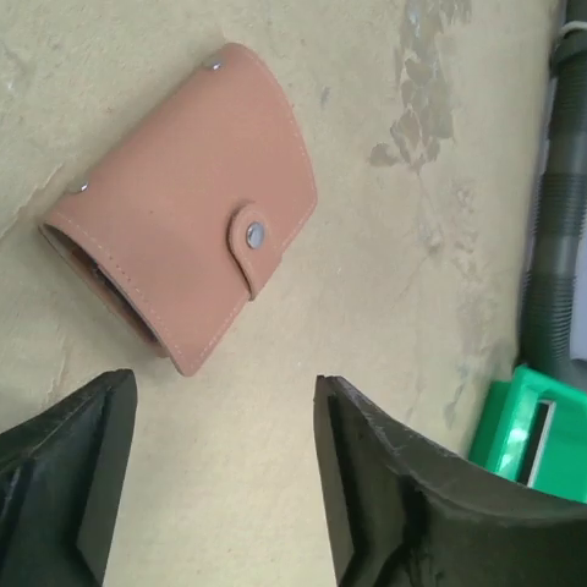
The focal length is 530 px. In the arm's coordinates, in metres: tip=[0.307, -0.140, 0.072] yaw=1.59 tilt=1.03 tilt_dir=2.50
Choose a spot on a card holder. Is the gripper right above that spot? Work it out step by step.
Card holder: pixel (173, 229)
Going straight down, the gripper lands at: (108, 351)
Error right in the picture: about 0.010 m
Error up in the picture: about 0.043 m
Picture right, in the arm's axes = (cos(yaw), sin(yaw)) = (cos(1.59), sin(1.59)) = (-0.019, 1.000)
Picture up, in the arm's axes = (-sin(yaw), cos(yaw)) = (-1.000, -0.019)
Move = error right * picture right + error up * picture up = 0.010 * (-0.019, 1.000) + 0.043 * (-1.000, -0.019) = (-0.043, 0.009) m
Goal = tip + move = (0.307, -0.140) + (-0.043, 0.009) = (0.264, -0.131) m
Length of the move = sqrt((-0.043)^2 + 0.009^2) = 0.044 m
Lined up (within 0.02 m)? 0.044 >= 0.02, so no
